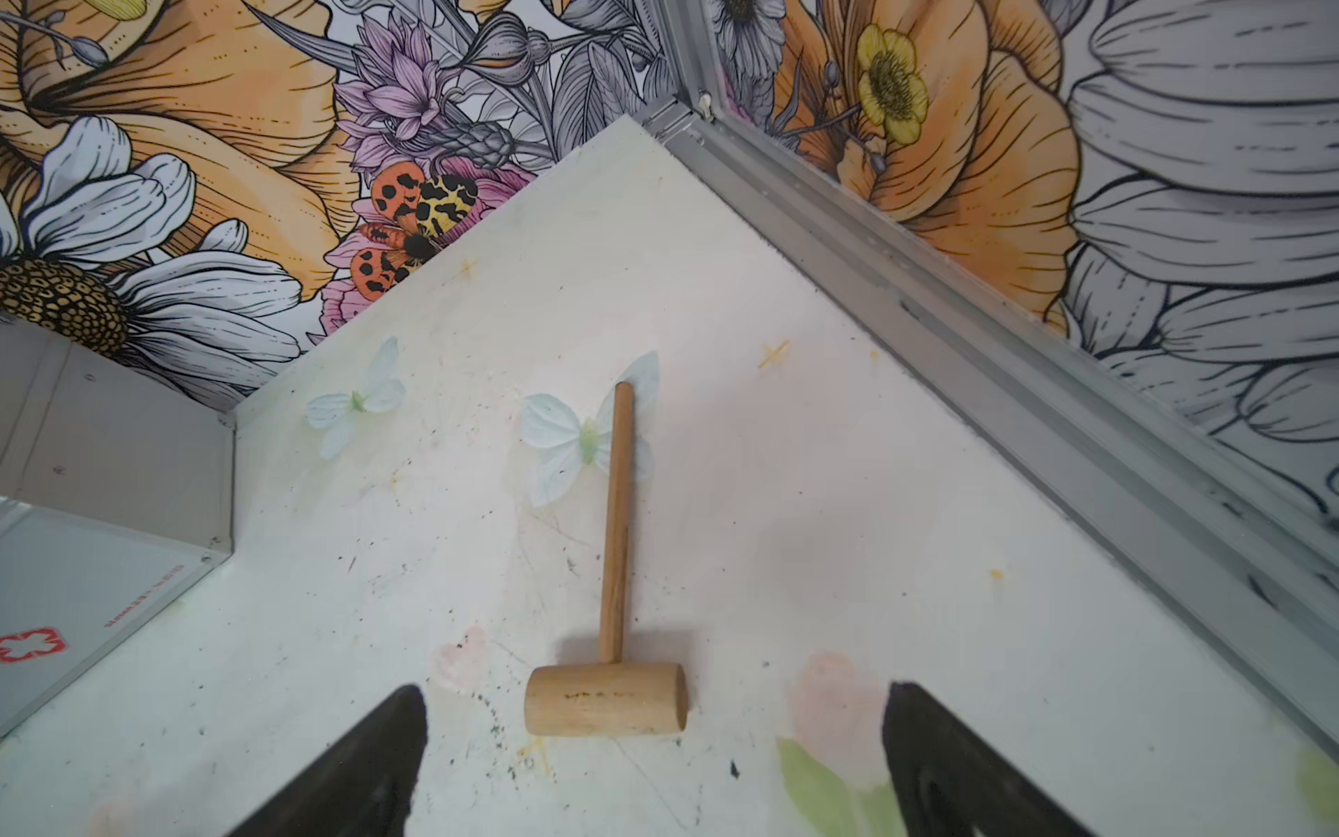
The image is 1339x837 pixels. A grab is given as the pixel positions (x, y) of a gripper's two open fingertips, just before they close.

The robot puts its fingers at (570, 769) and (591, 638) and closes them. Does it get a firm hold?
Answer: Yes

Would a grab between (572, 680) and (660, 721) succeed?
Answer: No

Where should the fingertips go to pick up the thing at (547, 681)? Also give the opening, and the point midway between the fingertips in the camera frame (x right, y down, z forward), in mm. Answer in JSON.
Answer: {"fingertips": [[613, 765], [615, 640]], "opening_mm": 49, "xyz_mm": [-20, 112, 220]}

